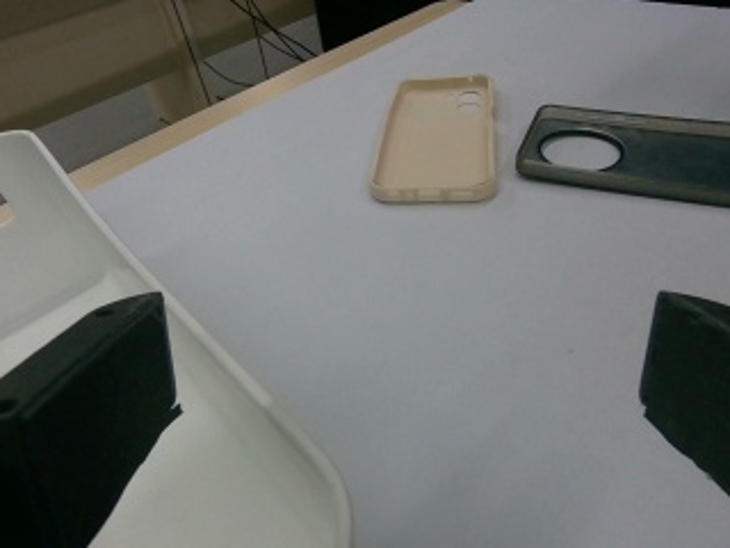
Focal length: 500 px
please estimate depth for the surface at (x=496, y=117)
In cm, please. ~39.2 cm.
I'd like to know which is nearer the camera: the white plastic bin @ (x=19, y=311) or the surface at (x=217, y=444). The surface at (x=217, y=444).
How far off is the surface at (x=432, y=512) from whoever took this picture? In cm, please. ~18.2 cm.
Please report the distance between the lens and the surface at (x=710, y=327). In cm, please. ~7.6 cm.
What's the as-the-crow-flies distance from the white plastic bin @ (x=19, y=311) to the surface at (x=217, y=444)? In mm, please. ~157 mm.
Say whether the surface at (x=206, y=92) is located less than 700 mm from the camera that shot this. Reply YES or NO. NO.
